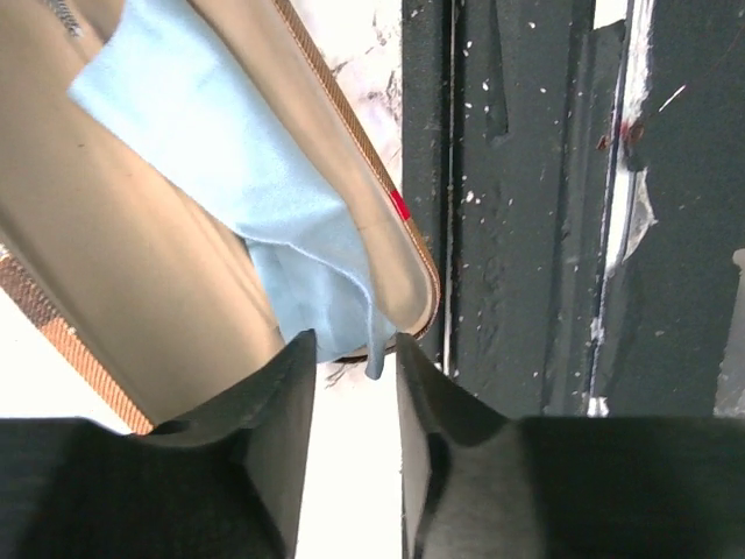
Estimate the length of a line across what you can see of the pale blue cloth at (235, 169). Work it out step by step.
Actual size ≈ 12.5 cm
Edges: (115, 33), (387, 340)
Size in the image = √((387 - 115)² + (340 - 33)²) = 410 px
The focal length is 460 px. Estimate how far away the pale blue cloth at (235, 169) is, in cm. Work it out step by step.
Depth = focal length · actual size / size in the image = 460 · 12.5 / 410 = 14.0 cm
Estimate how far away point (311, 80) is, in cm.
14.6
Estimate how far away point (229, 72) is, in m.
0.13
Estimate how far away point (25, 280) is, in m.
0.14
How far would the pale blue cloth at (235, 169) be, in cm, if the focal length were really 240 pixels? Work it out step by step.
Depth = focal length · actual size / size in the image = 240 · 12.5 / 410 = 7.3 cm
